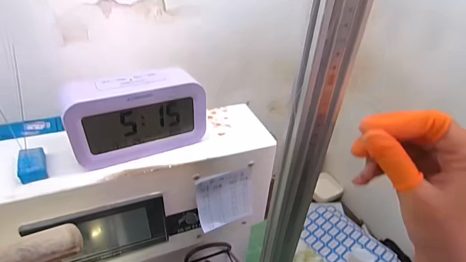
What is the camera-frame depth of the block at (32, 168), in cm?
31.0
